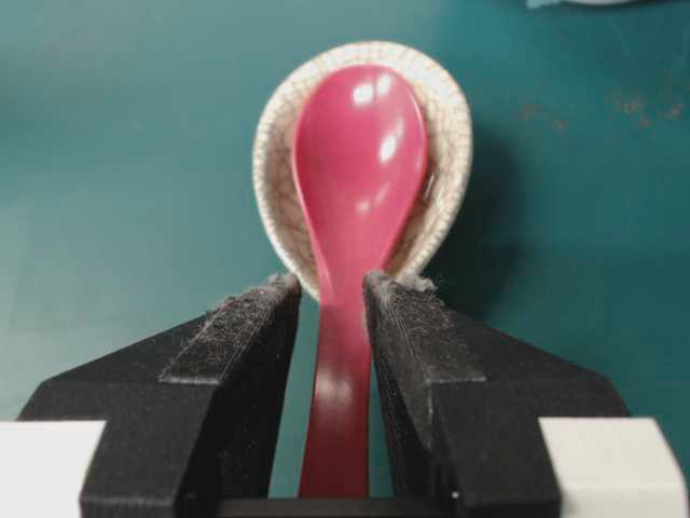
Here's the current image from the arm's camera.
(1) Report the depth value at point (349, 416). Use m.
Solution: 0.145m
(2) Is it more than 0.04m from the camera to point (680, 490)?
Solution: yes
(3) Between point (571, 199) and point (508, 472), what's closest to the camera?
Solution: point (508, 472)
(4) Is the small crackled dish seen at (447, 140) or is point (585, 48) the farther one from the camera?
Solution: point (585, 48)
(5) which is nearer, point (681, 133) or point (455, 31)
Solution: point (681, 133)
